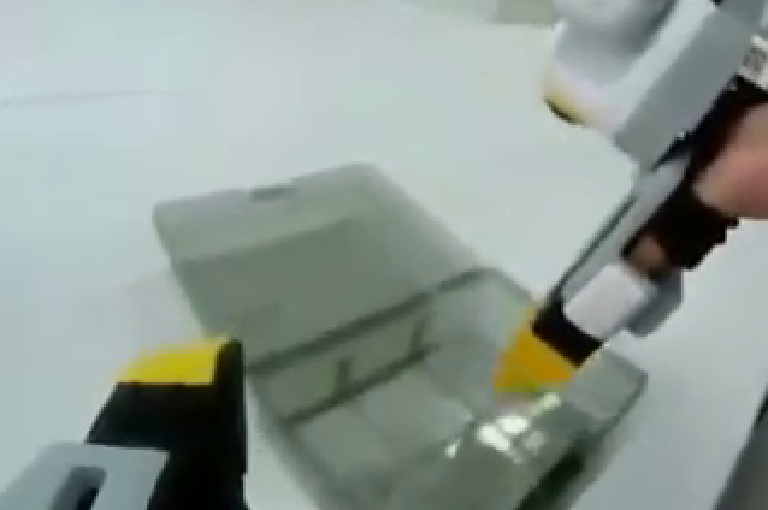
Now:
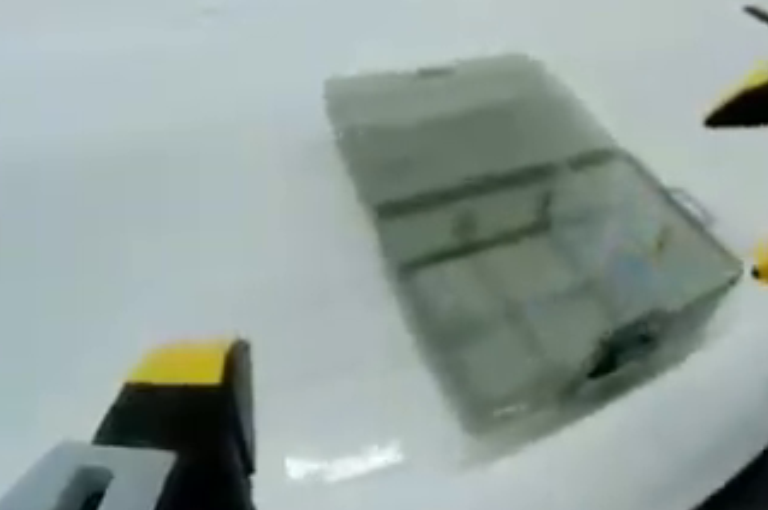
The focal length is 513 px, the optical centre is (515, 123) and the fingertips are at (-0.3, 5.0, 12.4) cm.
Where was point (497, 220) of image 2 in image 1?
[373, 358]
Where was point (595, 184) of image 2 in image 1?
[469, 307]
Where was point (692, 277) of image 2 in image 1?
[597, 398]
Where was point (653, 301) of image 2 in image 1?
[574, 424]
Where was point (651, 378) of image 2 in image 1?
out of view
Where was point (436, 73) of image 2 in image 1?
[275, 193]
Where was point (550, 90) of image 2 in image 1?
[402, 207]
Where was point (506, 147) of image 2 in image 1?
[368, 275]
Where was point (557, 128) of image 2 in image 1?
[420, 251]
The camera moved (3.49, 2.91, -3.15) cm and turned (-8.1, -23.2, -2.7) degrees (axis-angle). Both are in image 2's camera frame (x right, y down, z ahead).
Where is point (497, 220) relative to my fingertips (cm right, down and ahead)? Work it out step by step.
Same point in image 1: (373, 358)
Lens distortion: too large to triangulate
Estimated depth ≈ 29.2 cm
Right of the camera = (x - centre x) * depth / focal length = (497 - 515) * 29.2 / 513 = -1.0 cm
Down from the camera = (y - centre y) * depth / focal length = (220 - 123) * 29.2 / 513 = 5.5 cm
Offset = (right, down, depth) - fingertips = (-1.0, 5.5, 29.2) - (-0.3, 5.0, 12.4) = (-0.7, 0.5, 16.8) cm
Is that point where the fingertips would close? no
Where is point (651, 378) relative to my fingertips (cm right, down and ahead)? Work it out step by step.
Same point in image 1: out of view, so can't triangulate
Estimated depth ≈ 23.6 cm
Right of the camera ≈ 7.0 cm
Down from the camera ≈ 13.3 cm
Offset = (right, down, depth) - fingertips = (7.0, 13.3, 23.6) - (-0.3, 5.0, 12.4) = (7.3, 8.3, 11.2) cm
Is that point where the fingertips would close? no
